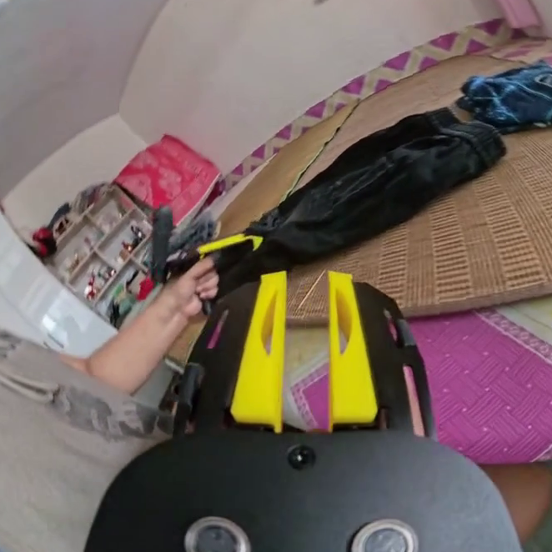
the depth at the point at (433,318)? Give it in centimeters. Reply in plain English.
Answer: Estimated at 23 cm.
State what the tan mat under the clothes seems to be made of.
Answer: Woven bamboo or straw
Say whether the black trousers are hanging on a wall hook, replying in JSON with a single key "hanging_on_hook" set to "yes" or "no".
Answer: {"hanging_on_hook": "no"}
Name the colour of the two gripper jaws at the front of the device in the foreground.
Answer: Bright yellow
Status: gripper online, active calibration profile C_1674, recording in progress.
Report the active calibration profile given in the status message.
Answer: The active calibration profile is C_1674.
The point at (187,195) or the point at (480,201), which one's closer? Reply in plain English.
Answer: Looks like the point at (480,201).
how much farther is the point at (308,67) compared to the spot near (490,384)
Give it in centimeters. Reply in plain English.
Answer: My estimate is 152 cm.
